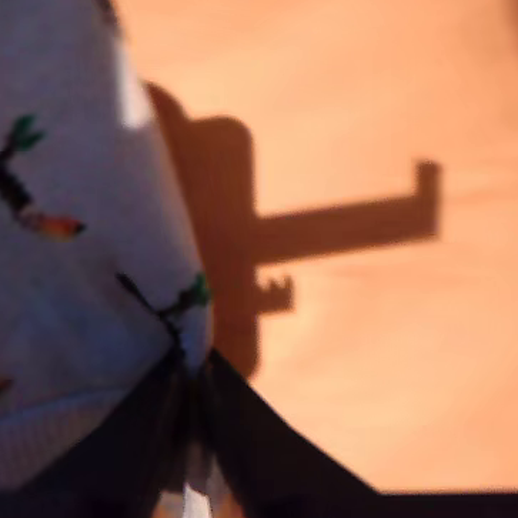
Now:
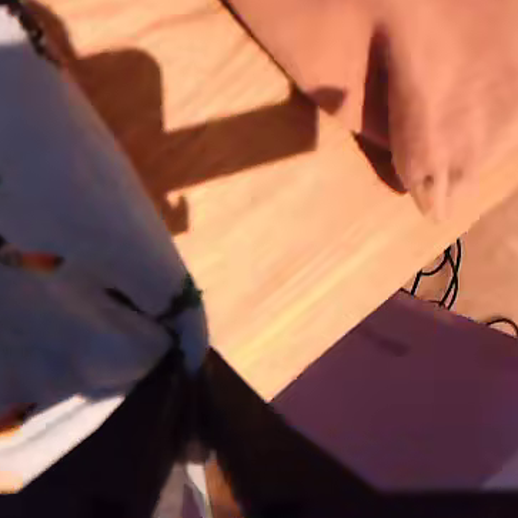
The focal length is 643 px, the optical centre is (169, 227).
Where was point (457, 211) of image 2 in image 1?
out of view
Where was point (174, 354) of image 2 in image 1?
on the gripper
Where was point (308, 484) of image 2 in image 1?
on the gripper
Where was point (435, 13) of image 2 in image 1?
out of view
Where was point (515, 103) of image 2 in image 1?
out of view
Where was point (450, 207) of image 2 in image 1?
out of view
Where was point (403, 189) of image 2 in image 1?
out of view
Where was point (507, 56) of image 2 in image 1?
out of view
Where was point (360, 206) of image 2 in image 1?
out of view
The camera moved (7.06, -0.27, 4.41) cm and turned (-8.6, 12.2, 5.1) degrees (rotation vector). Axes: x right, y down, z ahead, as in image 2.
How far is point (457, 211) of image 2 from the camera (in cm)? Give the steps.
Same point in image 1: out of view, so can't triangulate
Estimated depth ~ 19.0 cm
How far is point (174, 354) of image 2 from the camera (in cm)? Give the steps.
Same point in image 1: it moves with the camera, so can't triangulate
Estimated depth ~ 12.5 cm
